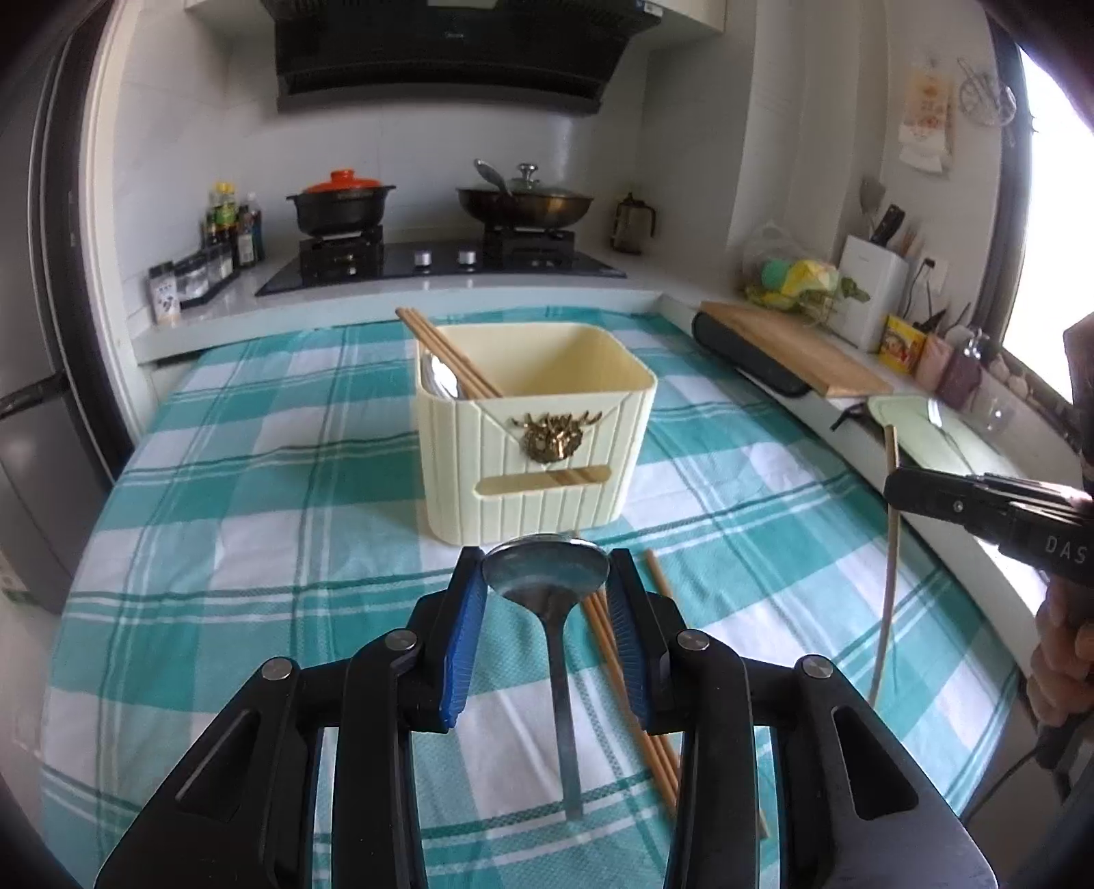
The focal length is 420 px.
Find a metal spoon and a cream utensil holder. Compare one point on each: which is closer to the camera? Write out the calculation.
Metal spoon: at (545, 572), depth ≈ 11.1 cm
Cream utensil holder: at (496, 476), depth ≈ 27.6 cm
Comparison: 11.1 < 27.6
Closer: metal spoon
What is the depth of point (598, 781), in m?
0.174
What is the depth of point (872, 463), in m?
0.392
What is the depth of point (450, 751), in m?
0.183
